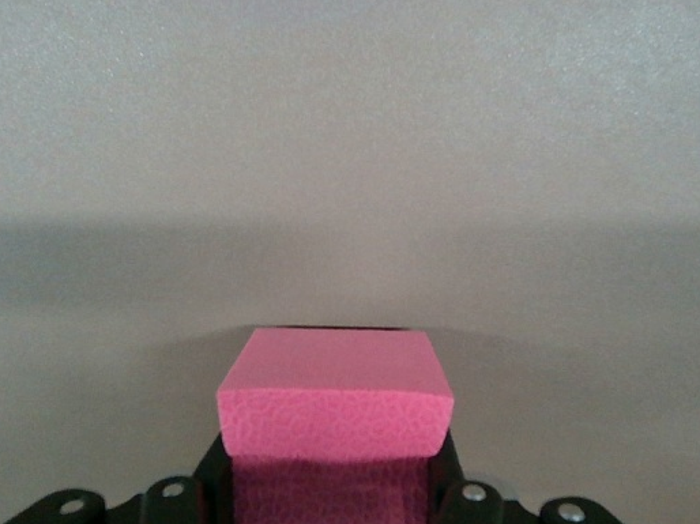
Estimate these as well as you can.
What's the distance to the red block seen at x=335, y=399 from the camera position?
About 5.1 inches from the camera.
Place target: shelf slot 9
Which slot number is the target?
Slot 9
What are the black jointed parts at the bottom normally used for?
Gripping and holding objects
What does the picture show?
A bright pink, foam-like block sits between black gripper parts in front of a plain, greyish surface with soft shadows.
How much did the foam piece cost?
The photo can't show what it cost.
